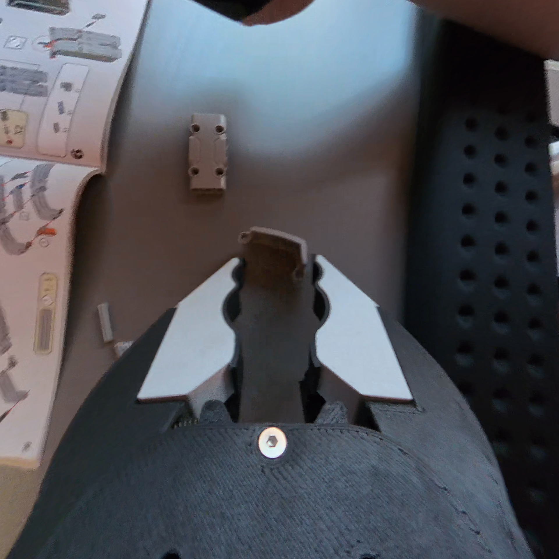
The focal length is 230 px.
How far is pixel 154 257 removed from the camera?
152mm

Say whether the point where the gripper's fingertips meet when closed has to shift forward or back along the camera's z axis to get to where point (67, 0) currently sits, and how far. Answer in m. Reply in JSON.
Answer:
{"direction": "forward", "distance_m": 0.021}

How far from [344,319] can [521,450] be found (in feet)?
0.47

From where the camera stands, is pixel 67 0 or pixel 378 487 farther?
pixel 67 0

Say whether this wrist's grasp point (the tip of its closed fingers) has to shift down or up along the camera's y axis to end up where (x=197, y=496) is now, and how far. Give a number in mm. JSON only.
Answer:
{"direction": "down", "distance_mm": 54}

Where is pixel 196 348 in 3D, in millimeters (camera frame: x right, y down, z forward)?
(-27, 22, 77)

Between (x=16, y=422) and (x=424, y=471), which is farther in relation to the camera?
(x=16, y=422)

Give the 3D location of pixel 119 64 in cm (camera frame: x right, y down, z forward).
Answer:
(-11.3, -15.2, 16.6)

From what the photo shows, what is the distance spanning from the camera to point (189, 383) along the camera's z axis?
66mm

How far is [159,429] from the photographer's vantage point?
5.6 cm

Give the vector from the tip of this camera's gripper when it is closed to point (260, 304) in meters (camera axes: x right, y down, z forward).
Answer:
(-0.012, 0.031, 0.000)

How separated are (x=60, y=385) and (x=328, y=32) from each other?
31.7 cm

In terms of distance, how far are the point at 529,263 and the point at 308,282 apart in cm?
14.0

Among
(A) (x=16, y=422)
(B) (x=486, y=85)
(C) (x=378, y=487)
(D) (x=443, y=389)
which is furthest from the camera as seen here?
(B) (x=486, y=85)

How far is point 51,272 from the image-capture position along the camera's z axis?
0.444 feet

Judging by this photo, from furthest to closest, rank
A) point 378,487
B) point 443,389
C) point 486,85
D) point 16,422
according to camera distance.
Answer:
point 486,85 → point 16,422 → point 443,389 → point 378,487

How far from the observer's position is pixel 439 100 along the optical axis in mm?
167

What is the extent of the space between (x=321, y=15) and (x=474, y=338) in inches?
10.64

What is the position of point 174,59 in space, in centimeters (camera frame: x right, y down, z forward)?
(-7.9, -16.5, 17.6)

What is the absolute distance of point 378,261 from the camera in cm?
16.4

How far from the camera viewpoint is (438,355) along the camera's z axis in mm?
136

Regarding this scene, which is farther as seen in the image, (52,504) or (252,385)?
(252,385)

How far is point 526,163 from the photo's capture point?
16.2cm

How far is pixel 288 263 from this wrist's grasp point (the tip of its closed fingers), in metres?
0.01

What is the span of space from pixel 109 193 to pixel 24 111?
0.249ft

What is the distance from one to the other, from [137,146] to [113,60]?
0.217ft

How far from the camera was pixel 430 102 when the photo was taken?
0.17m
